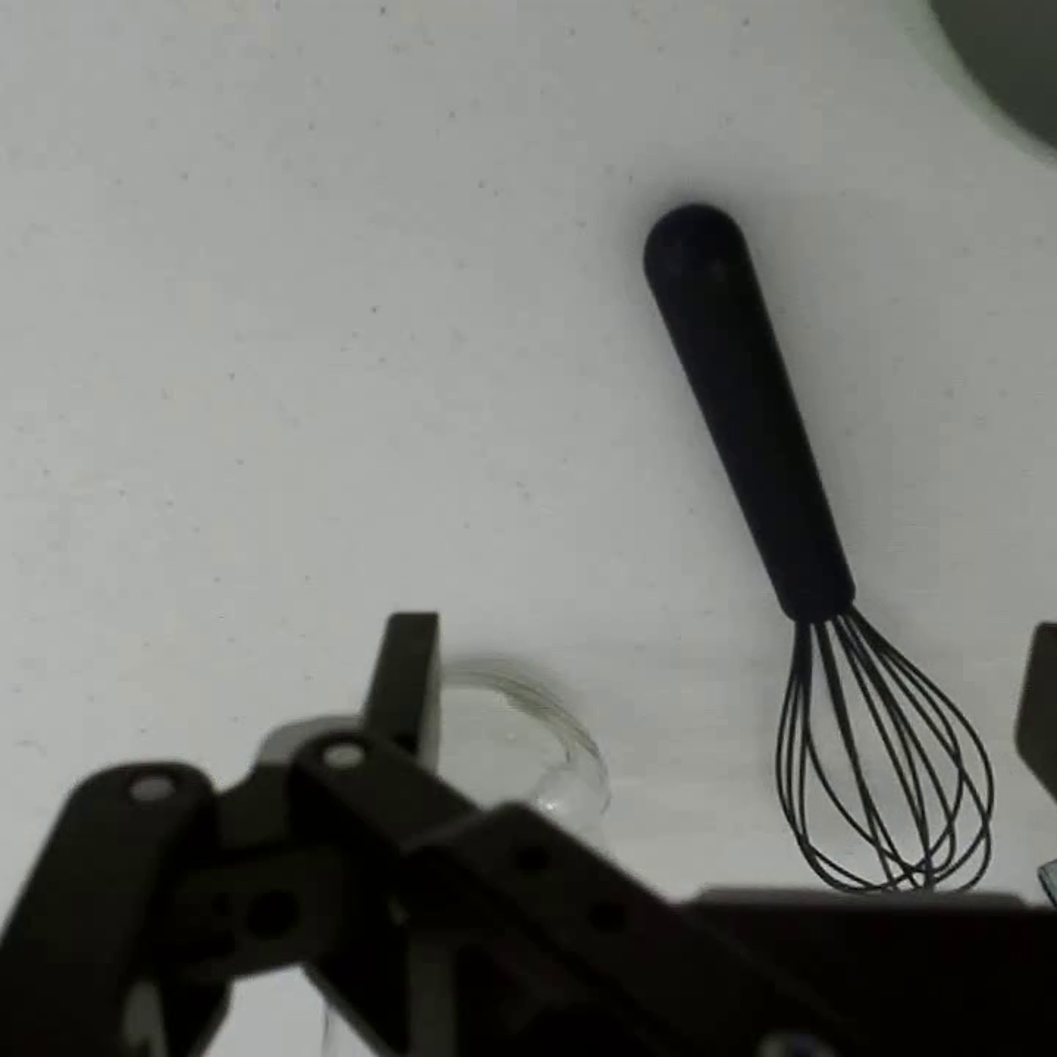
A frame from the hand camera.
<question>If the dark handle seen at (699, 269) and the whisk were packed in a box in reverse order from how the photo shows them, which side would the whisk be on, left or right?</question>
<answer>left</answer>
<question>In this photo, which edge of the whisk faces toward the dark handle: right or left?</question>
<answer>left</answer>
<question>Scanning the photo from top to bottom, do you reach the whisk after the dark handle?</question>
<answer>yes</answer>
